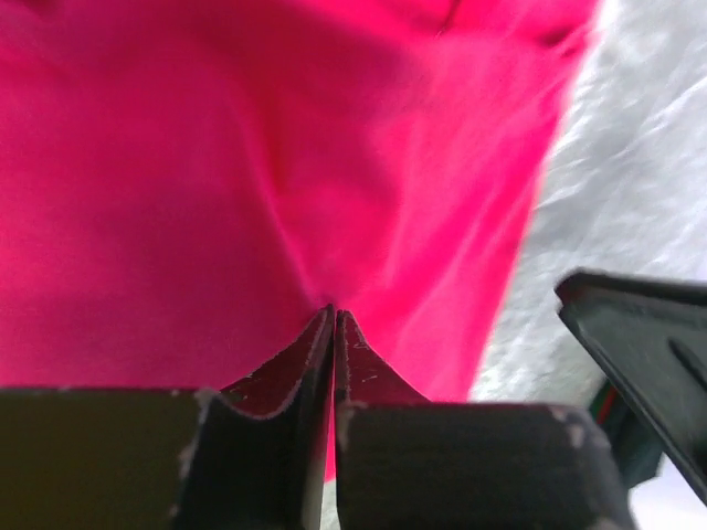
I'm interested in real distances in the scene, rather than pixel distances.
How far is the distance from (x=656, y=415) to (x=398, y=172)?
12.4 cm

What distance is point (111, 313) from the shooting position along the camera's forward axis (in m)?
0.121

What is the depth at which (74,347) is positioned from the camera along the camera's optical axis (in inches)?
4.68

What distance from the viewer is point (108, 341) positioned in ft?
0.405

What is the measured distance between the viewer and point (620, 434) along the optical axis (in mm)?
487

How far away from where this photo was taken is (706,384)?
0.463 feet

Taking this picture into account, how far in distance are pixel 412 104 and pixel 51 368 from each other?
0.137 metres

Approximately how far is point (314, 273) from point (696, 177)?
0.435 meters

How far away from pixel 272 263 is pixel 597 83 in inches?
8.20

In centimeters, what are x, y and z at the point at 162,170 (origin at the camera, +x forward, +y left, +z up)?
(11.4, 5.0, 2.6)

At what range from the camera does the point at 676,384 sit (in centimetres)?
14.5

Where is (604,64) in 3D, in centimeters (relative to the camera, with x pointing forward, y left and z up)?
(22.9, -13.5, 10.9)

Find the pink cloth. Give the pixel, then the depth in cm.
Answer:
(221,166), 12.2 cm

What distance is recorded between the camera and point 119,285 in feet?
0.391

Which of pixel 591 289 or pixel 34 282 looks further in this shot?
pixel 591 289

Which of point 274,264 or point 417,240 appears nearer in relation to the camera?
point 274,264

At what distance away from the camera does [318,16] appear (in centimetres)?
11.7

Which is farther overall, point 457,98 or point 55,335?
point 457,98
